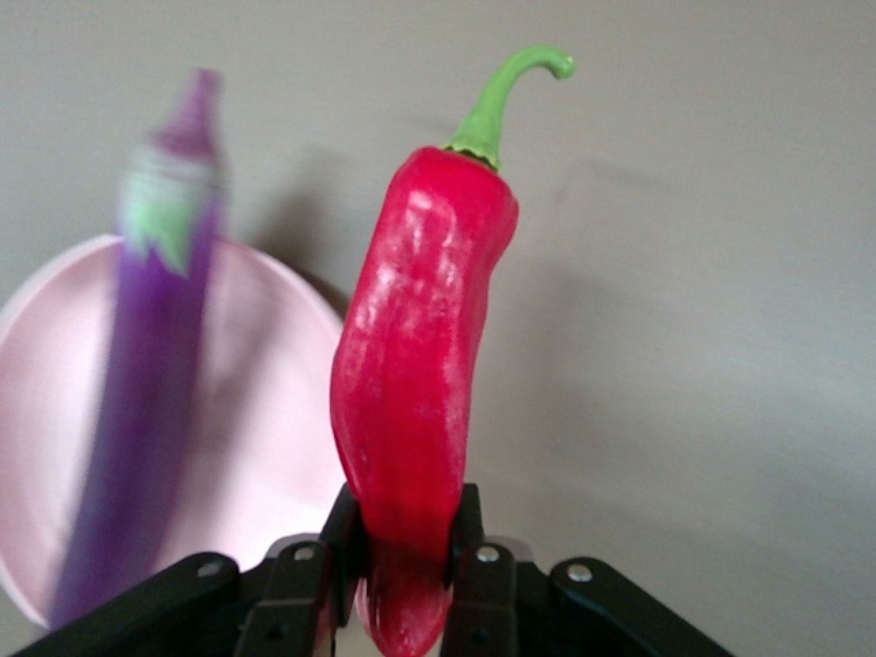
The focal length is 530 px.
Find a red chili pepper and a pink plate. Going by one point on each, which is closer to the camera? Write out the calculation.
Red chili pepper: at (403, 370), depth ≈ 10.9 cm
Pink plate: at (263, 479), depth ≈ 23.2 cm
Depths: 10.9 < 23.2
Closer: red chili pepper
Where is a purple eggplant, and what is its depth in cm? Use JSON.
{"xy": [171, 199], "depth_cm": 17.9}
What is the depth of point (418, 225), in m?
0.102
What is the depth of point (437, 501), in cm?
12.1
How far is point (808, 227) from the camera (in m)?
0.207
